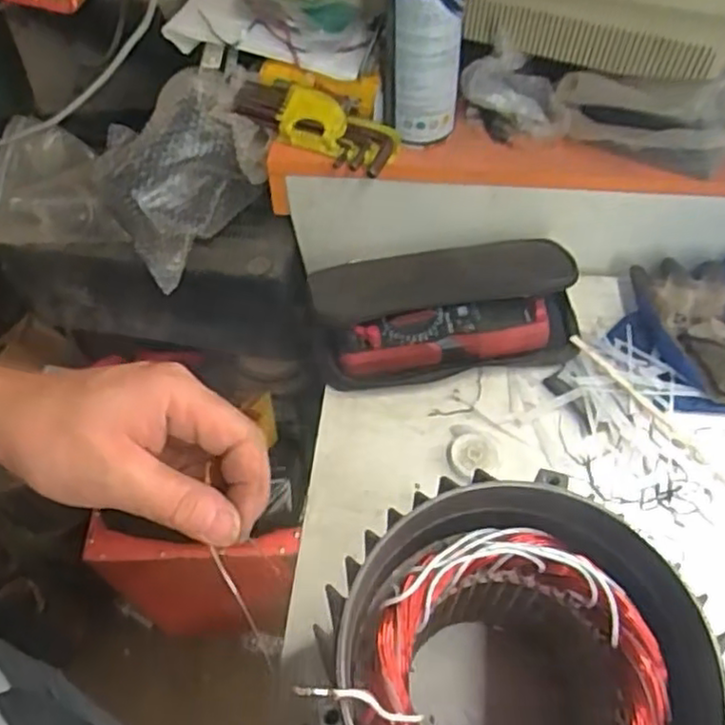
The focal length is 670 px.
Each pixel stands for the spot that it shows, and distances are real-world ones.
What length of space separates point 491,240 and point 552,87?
0.486ft

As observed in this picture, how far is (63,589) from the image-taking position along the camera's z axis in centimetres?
119.4

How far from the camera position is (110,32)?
0.740 m

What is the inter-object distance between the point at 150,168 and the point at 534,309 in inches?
15.10

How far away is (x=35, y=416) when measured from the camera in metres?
0.280

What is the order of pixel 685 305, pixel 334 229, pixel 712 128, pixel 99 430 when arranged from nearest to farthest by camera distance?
pixel 99 430 → pixel 712 128 → pixel 685 305 → pixel 334 229

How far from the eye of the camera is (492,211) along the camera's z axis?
2.114 ft

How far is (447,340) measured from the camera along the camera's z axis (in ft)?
1.903

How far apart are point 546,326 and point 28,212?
1.862ft

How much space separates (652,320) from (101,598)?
105.6cm

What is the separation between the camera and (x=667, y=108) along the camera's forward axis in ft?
1.749

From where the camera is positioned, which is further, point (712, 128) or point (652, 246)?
point (652, 246)

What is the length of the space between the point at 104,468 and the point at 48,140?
59.8cm

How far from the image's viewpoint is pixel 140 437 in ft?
0.958

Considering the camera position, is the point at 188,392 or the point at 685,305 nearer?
the point at 188,392

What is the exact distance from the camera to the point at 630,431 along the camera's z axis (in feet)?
1.839

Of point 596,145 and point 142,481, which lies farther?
point 596,145

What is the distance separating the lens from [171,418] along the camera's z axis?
0.297 m

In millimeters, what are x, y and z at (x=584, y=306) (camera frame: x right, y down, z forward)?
(211, -53, 638)

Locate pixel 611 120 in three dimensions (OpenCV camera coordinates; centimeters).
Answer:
(21.5, -20.9, 58.2)

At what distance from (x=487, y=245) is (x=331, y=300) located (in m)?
0.169

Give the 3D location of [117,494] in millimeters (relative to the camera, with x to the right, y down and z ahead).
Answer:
(-104, 56, 286)

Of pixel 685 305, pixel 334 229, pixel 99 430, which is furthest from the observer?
pixel 334 229
